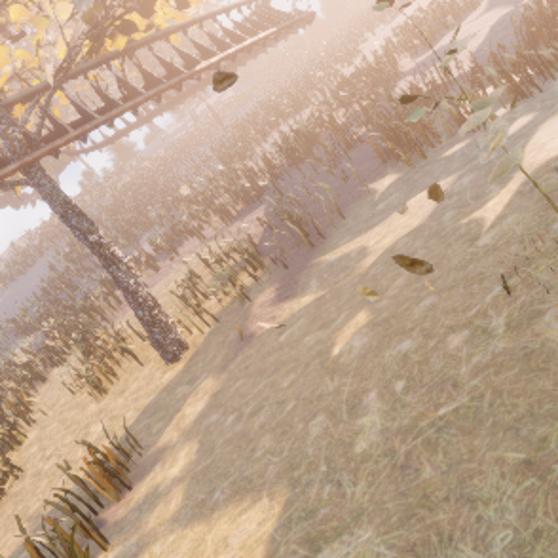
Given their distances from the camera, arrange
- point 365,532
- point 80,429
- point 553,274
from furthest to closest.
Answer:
point 80,429 > point 553,274 > point 365,532

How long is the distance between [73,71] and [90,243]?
17.8ft

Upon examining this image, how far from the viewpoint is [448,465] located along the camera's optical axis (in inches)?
202

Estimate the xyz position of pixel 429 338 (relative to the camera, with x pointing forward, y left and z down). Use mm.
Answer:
(7158, -1764, 679)

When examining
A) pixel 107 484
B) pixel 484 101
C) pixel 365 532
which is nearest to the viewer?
pixel 365 532

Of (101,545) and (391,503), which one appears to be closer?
(391,503)

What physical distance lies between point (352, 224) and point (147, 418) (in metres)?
6.95

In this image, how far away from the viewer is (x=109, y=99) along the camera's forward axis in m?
18.0

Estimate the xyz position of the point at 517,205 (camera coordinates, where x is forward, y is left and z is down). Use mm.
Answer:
(8609, -3393, -1065)

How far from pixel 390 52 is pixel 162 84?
41.2ft

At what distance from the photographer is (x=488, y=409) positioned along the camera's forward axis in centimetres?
532

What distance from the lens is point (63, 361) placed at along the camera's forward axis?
25.0 m

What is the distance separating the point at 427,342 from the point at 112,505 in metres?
7.29

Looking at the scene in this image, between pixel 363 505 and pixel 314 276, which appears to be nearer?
pixel 363 505

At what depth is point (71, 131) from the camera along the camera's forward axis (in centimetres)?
1673

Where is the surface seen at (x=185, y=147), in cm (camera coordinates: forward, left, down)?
(5434, 852, -1206)

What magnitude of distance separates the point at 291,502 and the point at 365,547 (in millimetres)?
1534

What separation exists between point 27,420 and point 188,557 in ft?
52.6

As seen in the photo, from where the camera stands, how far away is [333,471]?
21.0ft

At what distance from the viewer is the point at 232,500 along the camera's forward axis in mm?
7605

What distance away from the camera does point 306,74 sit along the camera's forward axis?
40468 millimetres

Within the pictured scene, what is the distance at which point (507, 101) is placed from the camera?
15.2 m

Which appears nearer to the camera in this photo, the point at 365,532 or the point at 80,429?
the point at 365,532
